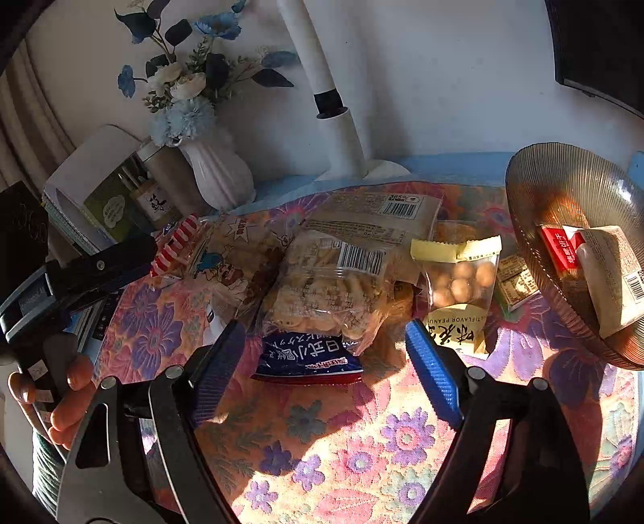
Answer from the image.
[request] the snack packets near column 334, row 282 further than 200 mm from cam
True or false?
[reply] false
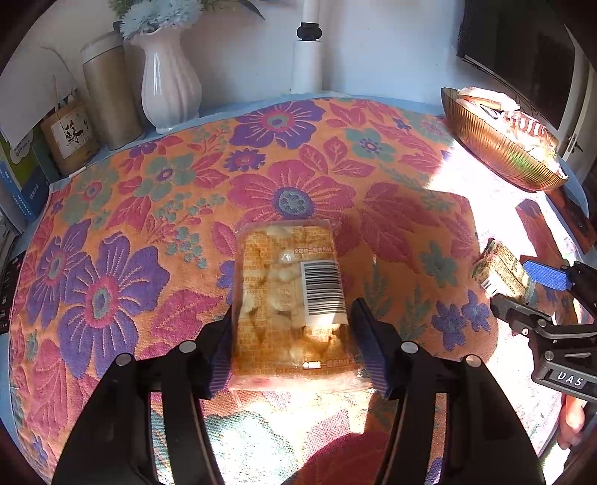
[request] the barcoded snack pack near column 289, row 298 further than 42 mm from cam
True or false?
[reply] true
